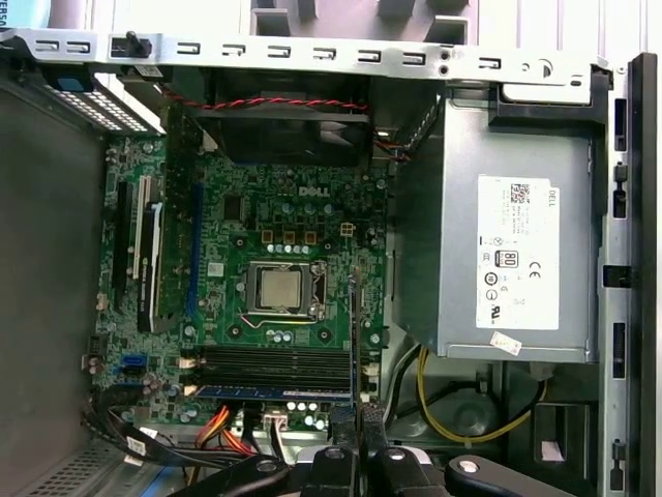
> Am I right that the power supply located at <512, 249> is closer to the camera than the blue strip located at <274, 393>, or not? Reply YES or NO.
YES
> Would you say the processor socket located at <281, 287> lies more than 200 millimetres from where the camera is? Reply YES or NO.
YES
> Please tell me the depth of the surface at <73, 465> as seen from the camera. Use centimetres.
Its depth is about 30.7 centimetres.
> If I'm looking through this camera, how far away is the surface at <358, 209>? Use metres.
0.353 metres from the camera.
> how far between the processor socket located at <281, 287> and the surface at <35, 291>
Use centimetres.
Around 17.5 centimetres, point to point.
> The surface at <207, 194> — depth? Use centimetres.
Its depth is about 35.2 centimetres.
